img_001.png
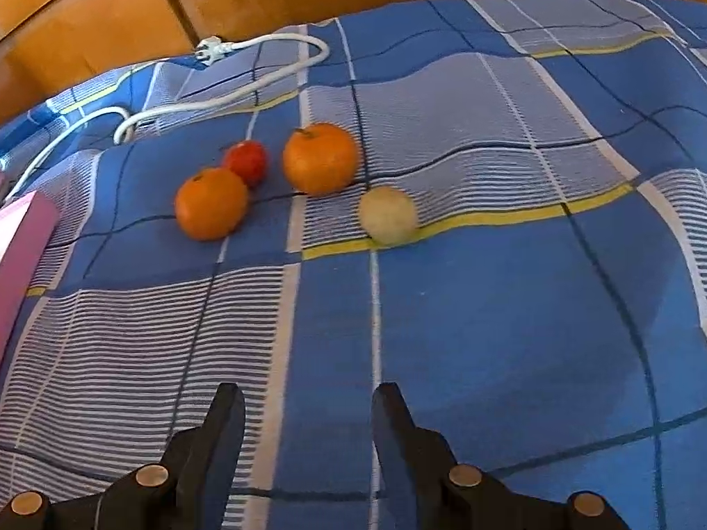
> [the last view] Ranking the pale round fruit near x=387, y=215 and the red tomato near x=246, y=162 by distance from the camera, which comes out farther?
Between the red tomato near x=246, y=162 and the pale round fruit near x=387, y=215, the one that lies farther from the camera is the red tomato.
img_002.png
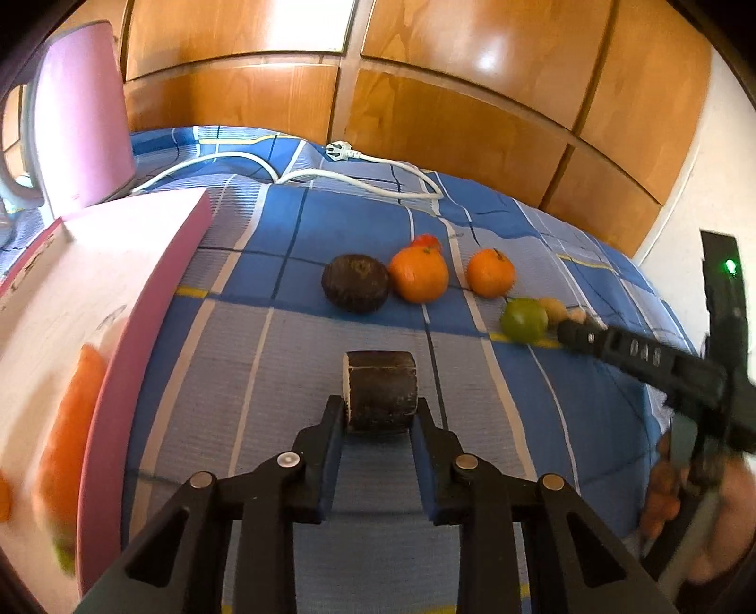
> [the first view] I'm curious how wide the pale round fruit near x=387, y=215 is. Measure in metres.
A grasp on the pale round fruit near x=387, y=215 requires a jaw opening of about 0.025 meters.
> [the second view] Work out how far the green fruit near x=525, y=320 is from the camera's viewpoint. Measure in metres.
The green fruit near x=525, y=320 has a depth from the camera of 0.171 meters.
